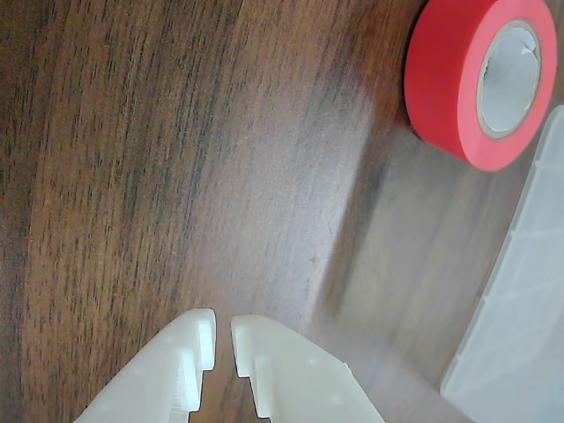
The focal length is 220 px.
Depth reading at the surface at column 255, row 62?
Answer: 0.127 meters
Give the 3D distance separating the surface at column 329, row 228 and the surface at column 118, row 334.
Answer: 0.161 meters
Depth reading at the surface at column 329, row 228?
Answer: 0.178 meters
